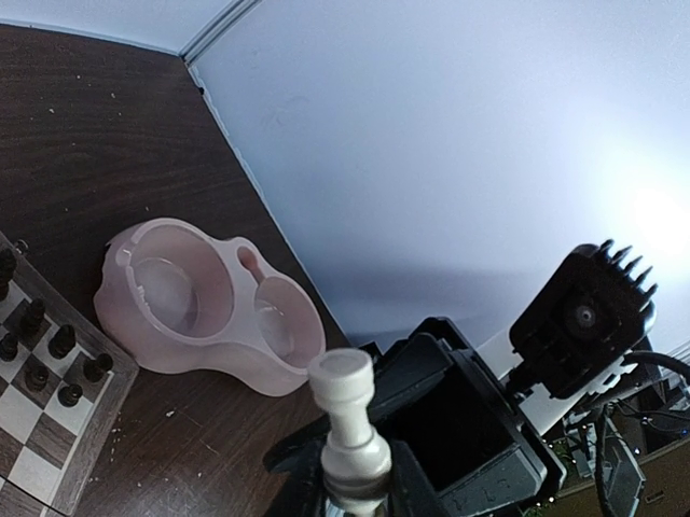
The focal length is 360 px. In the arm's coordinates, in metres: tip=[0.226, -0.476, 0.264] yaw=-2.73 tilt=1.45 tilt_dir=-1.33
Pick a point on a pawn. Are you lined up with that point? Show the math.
Pawn: at (63, 341)
Spot straight below the gripper: (86, 497)
Offset right in the picture ≈ -0.074 m
Offset up in the picture ≈ 0.077 m
Picture right, in the arm's axes = (cos(yaw), sin(yaw)) = (cos(-2.73), sin(-2.73)) = (-0.916, -0.400)
Picture up, in the arm's axes = (-sin(yaw), cos(yaw)) = (0.400, -0.916)
Move = offset right × picture right + offset up × picture up = -0.074 × (-0.916, -0.400) + 0.077 × (0.400, -0.916) = (0.099, -0.041) m
New position = tip + move = (0.226, -0.476) + (0.099, -0.041) = (0.325, -0.517) m
Distance to move = √(0.099² + (-0.041)²) = 0.107 m
Lined up (within 0.02 m)? 0.107 ≥ 0.02, so no
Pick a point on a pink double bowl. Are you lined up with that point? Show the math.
Pink double bowl: at (190, 301)
Spot straight below the gripper: (86, 497)
Offset right in the picture ≈ 0.013 m
Offset up in the picture ≈ 0.233 m
Picture right, in the arm's axes = (cos(yaw), sin(yaw)) = (cos(-2.73), sin(-2.73)) = (-0.916, -0.400)
Picture up, in the arm's axes = (-sin(yaw), cos(yaw)) = (0.400, -0.916)
Move = offset right × picture right + offset up × picture up = 0.013 × (-0.916, -0.400) + 0.233 × (0.400, -0.916) = (0.081, -0.219) m
New position = tip + move = (0.226, -0.476) + (0.081, -0.219) = (0.307, -0.695) m
Distance to move = √(0.081² + (-0.219)²) = 0.233 m
Lined up (within 0.02 m)? 0.233 ≥ 0.02, so no
